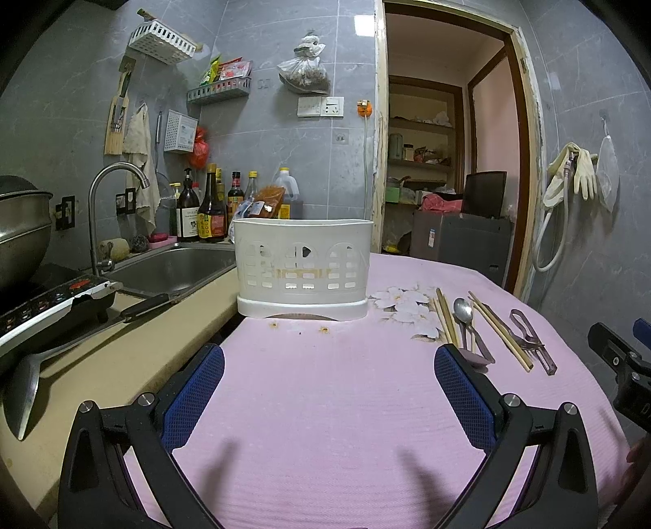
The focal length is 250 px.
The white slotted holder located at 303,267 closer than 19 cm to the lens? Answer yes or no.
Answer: no
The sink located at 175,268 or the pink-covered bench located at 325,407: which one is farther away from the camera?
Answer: The sink is farther.
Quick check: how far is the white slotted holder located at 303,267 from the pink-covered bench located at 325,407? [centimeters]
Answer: About 17.5 cm apart.
